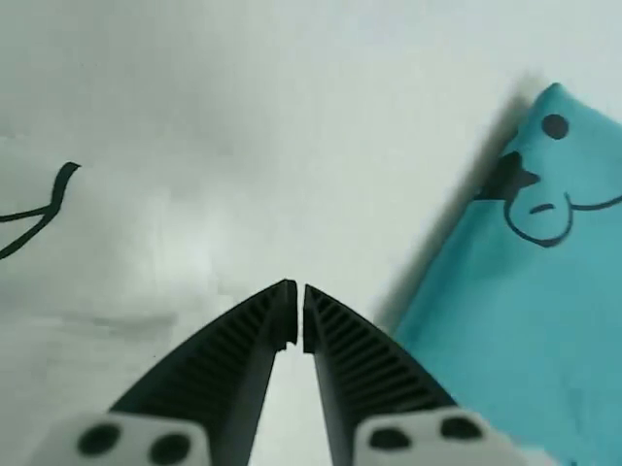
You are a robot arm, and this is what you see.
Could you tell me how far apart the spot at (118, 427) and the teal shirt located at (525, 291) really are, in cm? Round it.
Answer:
16 centimetres
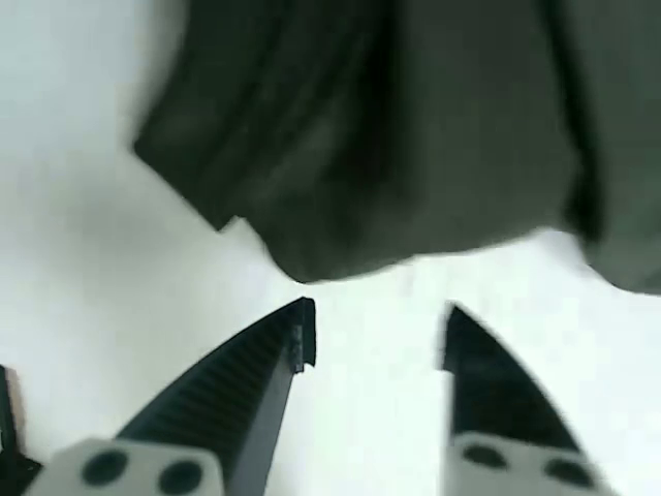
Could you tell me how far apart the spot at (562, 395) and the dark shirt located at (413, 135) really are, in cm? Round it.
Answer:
16 centimetres
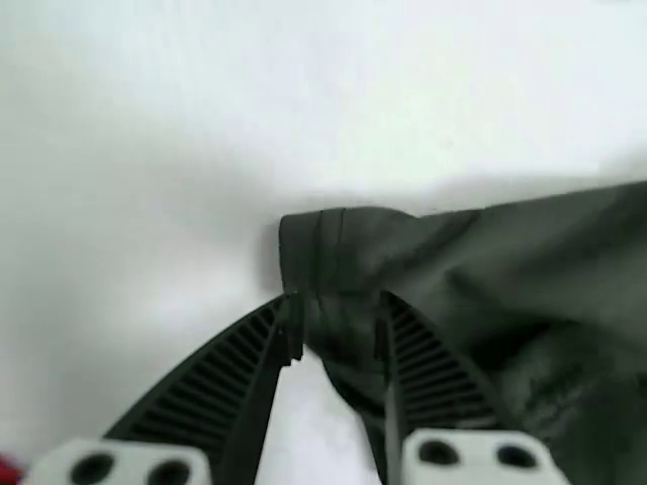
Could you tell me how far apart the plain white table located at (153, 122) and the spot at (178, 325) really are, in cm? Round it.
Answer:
7 centimetres
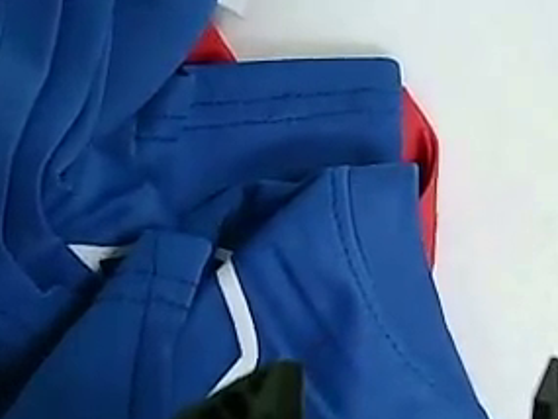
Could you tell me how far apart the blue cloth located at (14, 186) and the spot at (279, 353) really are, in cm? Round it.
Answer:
7 centimetres
